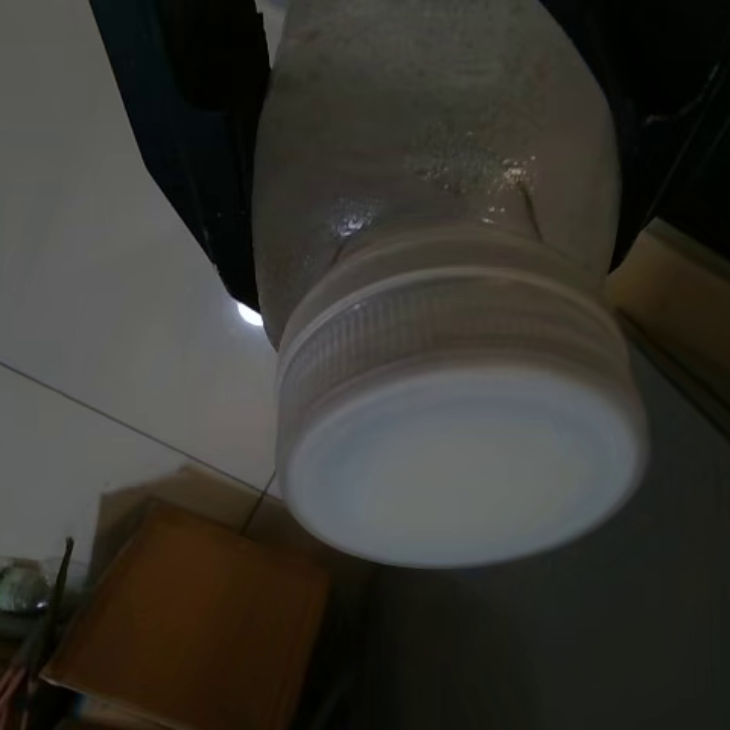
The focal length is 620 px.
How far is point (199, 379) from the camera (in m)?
0.830
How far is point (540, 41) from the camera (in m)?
0.071
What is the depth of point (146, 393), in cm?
84.0
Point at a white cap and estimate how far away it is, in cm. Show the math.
Location: (464, 422)
Opposite edges: (280, 404), (639, 404)
Size in pixels = 639 - 280 = 359 px
True size ~ 3.7 cm
Depth = focal length * true size / size in pixels = 620 * 3.7 / 359 = 6.4 cm
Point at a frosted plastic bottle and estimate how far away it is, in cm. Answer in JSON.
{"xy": [437, 181], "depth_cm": 6.7}
